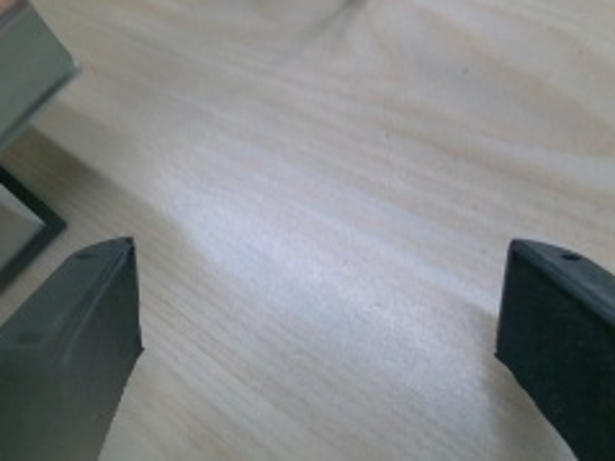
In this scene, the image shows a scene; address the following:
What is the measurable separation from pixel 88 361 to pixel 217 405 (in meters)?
0.051

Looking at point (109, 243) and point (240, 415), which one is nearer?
point (109, 243)

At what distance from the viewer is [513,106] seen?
0.466 feet

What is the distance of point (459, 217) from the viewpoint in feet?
0.427

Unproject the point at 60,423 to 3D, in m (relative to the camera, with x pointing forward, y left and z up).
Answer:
(0.064, 0.030, -0.023)

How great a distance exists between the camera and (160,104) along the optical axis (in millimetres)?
161

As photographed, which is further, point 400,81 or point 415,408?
point 400,81

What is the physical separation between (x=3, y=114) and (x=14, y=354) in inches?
2.63

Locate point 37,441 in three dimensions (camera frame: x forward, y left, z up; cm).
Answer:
(6.5, 3.3, -2.5)

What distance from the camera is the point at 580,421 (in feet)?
0.254

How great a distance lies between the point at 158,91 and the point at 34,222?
0.052m

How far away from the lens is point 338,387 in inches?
4.58

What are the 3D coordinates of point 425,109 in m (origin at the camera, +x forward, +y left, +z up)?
(0.146, -0.030, 0.031)

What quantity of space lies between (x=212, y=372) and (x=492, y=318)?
0.199 feet

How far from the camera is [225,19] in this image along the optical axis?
0.173 meters

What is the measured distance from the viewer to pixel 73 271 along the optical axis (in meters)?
0.082

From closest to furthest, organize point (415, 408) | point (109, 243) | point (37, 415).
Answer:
point (37, 415) < point (109, 243) < point (415, 408)

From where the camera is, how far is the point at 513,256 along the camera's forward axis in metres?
0.089

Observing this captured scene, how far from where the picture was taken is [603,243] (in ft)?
0.402

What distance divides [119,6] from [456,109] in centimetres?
11.7

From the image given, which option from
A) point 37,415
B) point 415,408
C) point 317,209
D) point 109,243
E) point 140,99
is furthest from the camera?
point 140,99

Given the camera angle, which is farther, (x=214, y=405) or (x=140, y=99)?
(x=140, y=99)

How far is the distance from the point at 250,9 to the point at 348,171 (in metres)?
0.069
